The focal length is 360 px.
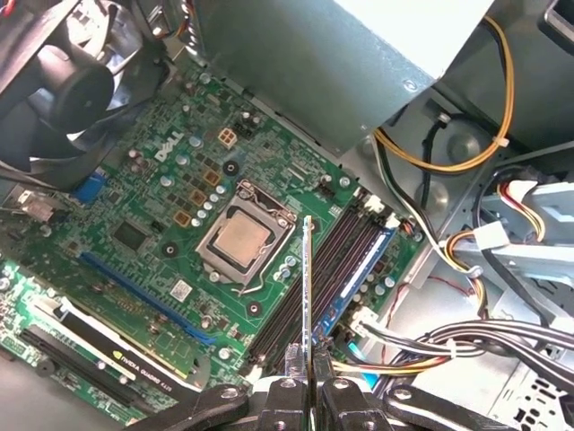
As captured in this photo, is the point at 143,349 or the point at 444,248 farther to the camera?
the point at 444,248

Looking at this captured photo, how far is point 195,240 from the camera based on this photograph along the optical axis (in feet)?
0.86

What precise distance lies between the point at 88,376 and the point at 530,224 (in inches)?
13.38

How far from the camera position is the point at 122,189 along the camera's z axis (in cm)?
25.9

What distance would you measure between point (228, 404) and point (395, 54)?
13.6 cm

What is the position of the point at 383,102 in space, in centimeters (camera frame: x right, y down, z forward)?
(4.8, -5.8, 17.5)

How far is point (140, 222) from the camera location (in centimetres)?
26.0

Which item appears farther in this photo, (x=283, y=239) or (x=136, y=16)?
(x=283, y=239)

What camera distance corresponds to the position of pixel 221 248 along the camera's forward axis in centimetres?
26.0

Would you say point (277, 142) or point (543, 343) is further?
point (277, 142)

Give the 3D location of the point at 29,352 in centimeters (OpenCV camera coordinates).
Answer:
(-18.0, 9.3, 24.6)

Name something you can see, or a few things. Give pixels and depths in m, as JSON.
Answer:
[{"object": "green motherboard", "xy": [169, 180], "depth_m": 0.255}, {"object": "blue strip", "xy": [363, 275], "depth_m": 0.245}, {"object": "square silver CPU socket", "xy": [245, 238], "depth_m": 0.262}, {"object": "black fan", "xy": [63, 82], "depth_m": 0.147}]

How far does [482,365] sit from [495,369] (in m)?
0.01

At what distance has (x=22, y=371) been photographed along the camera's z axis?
0.24 meters

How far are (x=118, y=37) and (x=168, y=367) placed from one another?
17.8cm

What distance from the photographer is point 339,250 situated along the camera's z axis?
27.0 cm

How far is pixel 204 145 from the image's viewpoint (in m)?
0.27

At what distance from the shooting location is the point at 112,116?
0.675 feet
